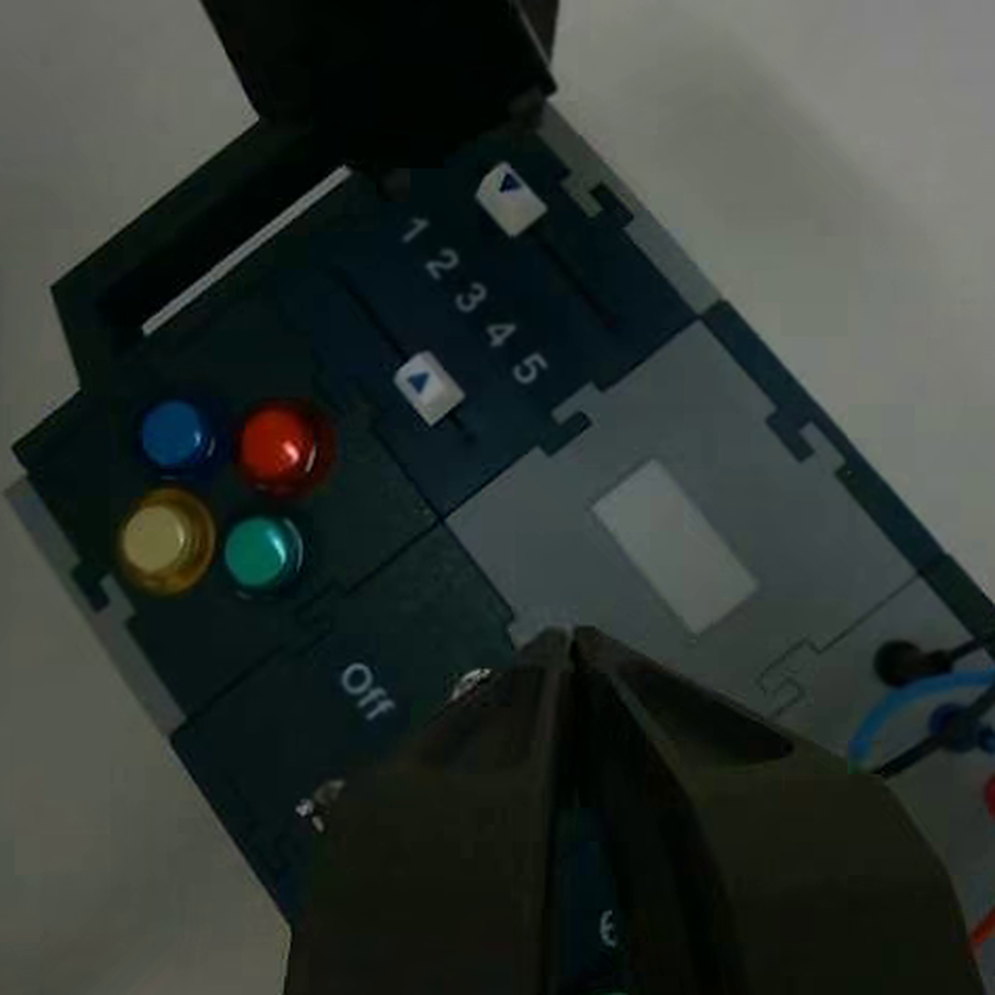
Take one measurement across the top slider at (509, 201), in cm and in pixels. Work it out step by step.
True size: about 2.1 cm
Edge pixels: (486, 176), (531, 226)
Size in pixels = sqrt((531 - 486)^2 + (226 - 176)^2) = 67 px
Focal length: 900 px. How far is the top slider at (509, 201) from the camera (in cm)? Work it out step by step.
Depth = focal length * true size / size in pixels = 900 * 2.1 / 67 = 28.2 cm
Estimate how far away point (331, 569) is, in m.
0.275
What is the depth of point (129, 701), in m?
0.365
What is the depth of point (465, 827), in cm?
7.5
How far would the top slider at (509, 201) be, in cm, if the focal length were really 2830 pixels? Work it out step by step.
Depth = focal length * true size / size in pixels = 2830 * 2.1 / 67 = 88.7 cm
